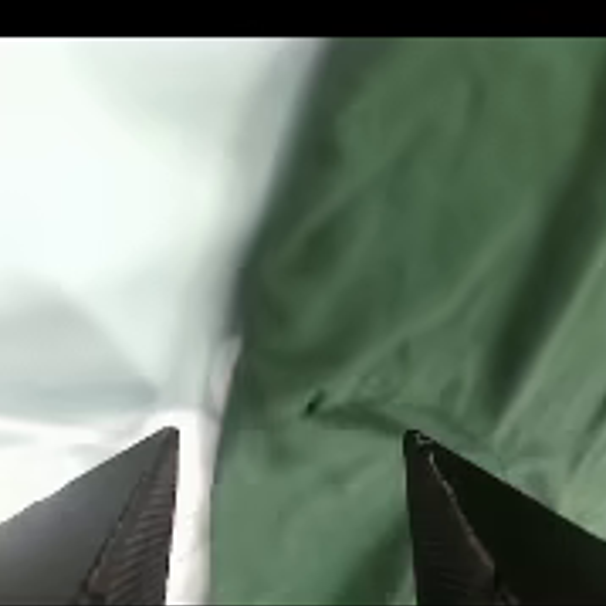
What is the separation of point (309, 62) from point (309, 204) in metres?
0.033

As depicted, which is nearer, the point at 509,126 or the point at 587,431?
the point at 509,126

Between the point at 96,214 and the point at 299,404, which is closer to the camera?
the point at 96,214

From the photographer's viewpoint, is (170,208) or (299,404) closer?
(170,208)

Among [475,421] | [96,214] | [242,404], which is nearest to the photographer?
[96,214]

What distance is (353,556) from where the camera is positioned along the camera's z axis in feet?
0.965

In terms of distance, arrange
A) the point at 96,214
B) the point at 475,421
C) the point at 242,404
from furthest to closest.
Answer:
the point at 475,421 > the point at 242,404 > the point at 96,214

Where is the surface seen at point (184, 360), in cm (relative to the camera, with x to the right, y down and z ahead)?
(-2.6, 1.3, 18.1)

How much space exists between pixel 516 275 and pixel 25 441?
0.565ft

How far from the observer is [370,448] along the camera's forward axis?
10.21 inches

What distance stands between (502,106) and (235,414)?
0.108m

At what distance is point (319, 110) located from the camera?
0.172 meters

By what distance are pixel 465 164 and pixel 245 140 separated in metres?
0.081

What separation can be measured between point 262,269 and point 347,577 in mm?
160

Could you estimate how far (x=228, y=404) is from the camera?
0.200m

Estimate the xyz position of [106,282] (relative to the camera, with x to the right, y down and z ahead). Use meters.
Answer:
(-0.037, -0.004, 0.155)

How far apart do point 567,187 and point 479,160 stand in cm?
5.5

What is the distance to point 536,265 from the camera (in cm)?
27.6

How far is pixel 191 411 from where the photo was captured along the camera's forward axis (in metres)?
0.192

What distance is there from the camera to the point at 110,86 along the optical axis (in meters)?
0.137

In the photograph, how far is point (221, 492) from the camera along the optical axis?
21.7cm

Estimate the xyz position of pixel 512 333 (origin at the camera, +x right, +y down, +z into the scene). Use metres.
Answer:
(0.074, 0.011, 0.287)

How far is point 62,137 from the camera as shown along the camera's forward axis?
13.5cm
